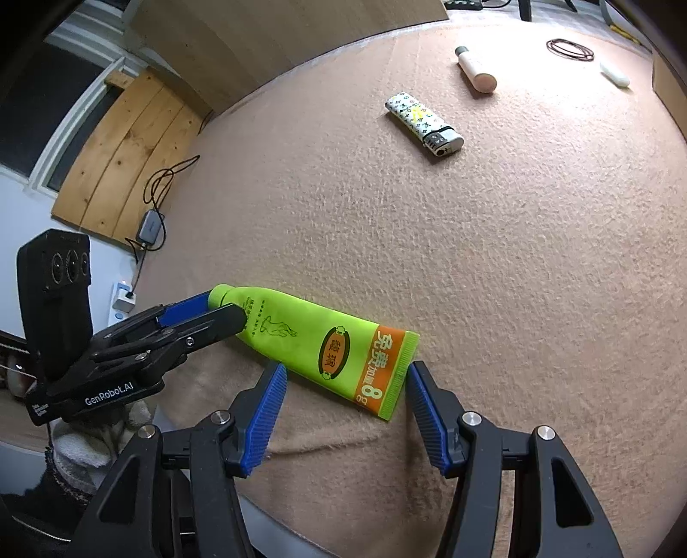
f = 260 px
The patterned lighter at (424, 125) sits 145 mm from the camera.
The spot at (387, 147) sits 170 mm from the camera.
The spot at (521, 328) sits 102 mm from the camera.
The spot at (373, 471) sits 119 mm from the camera.
The spot at (330, 300) sits 161 mm from the camera.
The spot at (311, 98) sits 254 mm from the camera.
Measured from the camera, the spot at (287, 285) is 184 mm away.
The spot at (311, 98) lies at a distance from the patterned lighter at (424, 125) of about 193 mm.
